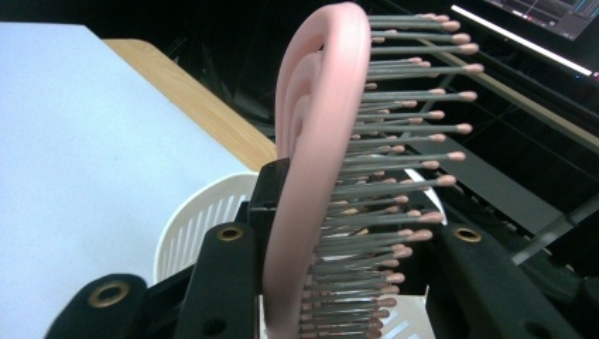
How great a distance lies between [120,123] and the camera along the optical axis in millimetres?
324

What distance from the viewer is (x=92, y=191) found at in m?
0.253

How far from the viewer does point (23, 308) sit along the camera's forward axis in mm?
179

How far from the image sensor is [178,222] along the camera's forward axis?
148 mm

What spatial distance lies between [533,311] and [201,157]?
323 millimetres

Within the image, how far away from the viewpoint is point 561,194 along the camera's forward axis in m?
1.339

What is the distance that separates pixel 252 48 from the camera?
1.525 m

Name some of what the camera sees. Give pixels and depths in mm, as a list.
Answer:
- pink brush (311,175): 56 mm

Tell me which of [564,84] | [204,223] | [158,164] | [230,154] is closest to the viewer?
[204,223]

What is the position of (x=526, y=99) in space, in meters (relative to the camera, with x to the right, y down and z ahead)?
(0.595, -0.182, 0.797)

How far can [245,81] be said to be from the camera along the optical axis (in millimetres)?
1619

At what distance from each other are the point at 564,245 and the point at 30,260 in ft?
6.089

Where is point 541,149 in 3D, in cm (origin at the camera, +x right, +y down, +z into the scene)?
(105.8, -8.7, 132.7)

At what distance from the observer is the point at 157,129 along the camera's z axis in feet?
1.120

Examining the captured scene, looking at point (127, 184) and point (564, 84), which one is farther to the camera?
point (564, 84)

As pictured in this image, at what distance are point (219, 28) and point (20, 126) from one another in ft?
4.166

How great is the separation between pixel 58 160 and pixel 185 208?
0.614 feet
